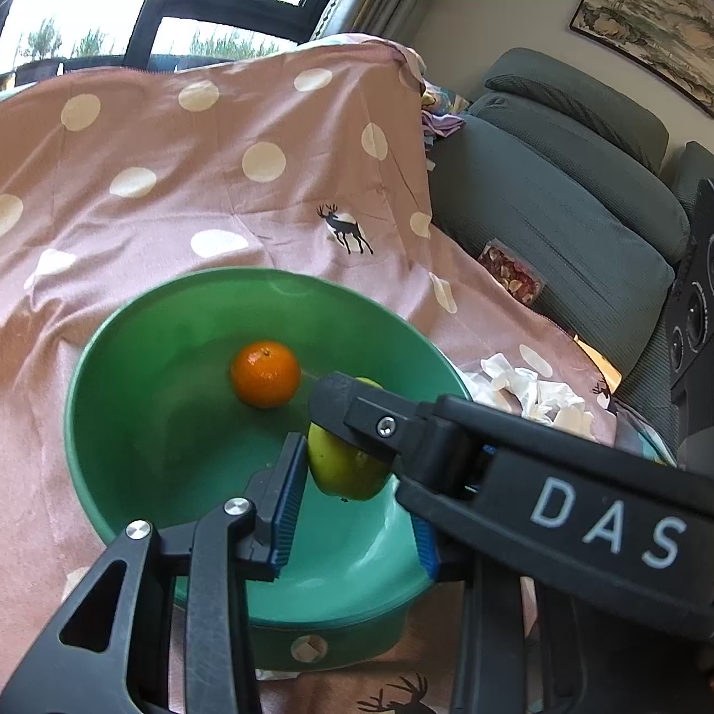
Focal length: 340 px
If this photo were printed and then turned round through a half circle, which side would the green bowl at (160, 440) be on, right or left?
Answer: right
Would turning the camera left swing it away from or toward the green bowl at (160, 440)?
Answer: toward
